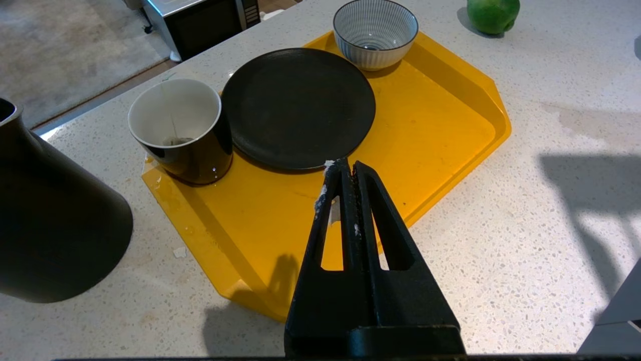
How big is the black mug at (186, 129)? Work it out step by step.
Real size ≈ 8.7 cm
Edges: (156, 160), (219, 97)
Size in pixels = √((219 - 156)² + (160 - 97)²) = 89 px
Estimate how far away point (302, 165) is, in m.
0.388
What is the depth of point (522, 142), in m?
0.427
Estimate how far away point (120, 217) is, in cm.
33.7
